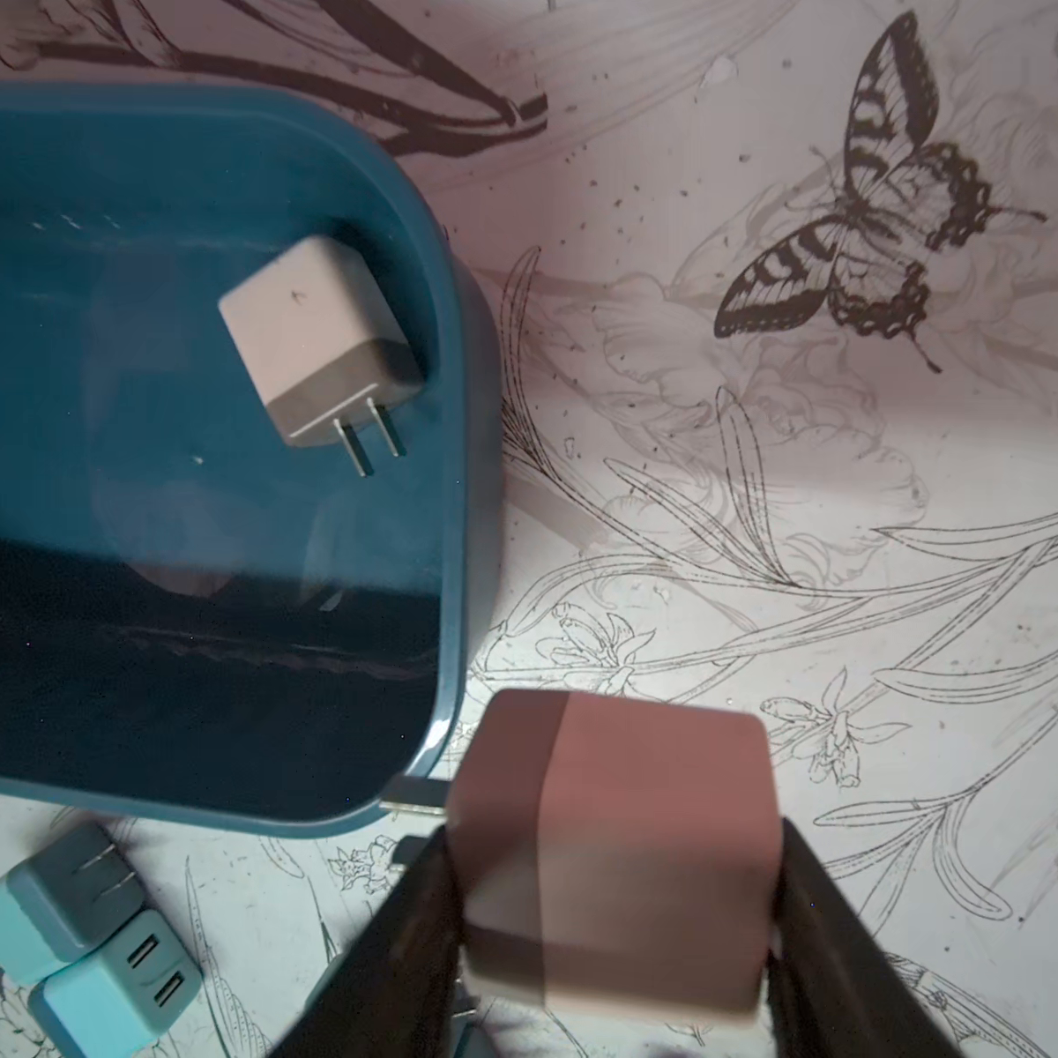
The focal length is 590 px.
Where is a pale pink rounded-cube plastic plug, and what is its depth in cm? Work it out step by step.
Pixel: (617, 831)
Opposite edges: (447, 834), (778, 875)
Size in pixels = sqrt((778 - 447)^2 + (875 - 834)^2) = 334 px
True size ≈ 4.6 cm
Depth = focal length * true size / size in pixels = 590 * 4.6 / 334 = 8.1 cm
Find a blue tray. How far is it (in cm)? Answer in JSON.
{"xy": [111, 604], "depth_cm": 22.8}
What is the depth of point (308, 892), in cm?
24.0
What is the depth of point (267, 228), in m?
0.20
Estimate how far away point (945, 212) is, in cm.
17.3
